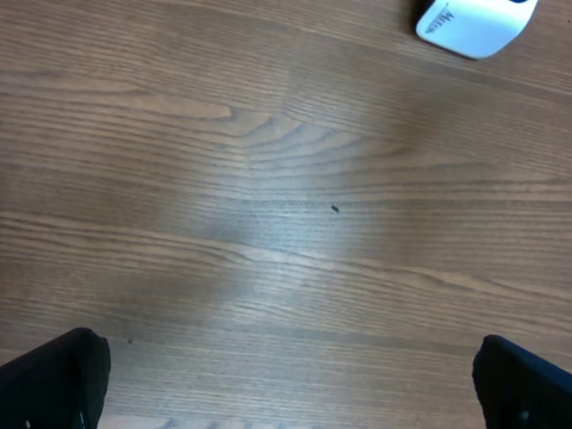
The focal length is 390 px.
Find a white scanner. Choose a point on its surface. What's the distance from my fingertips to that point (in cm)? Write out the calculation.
Where the fingertips would meet: pixel (285, 352), depth ≈ 9.5 cm
White scanner: pixel (471, 28), depth ≈ 35.8 cm
Forward = object depth − fingertip depth = 35.8 − 9.5 = 26.3 cm
Right of the fingertips ≈ 17.0 cm
Down from the fingertips ≈ -20.9 cm
Straight-line distance = √(forward² + right² + down²) = √(26.3² + 17.0² + (-20.9)²) = 37.6 cm
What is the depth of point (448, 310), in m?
0.396
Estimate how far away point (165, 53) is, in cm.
34.4
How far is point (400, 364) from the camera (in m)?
0.385
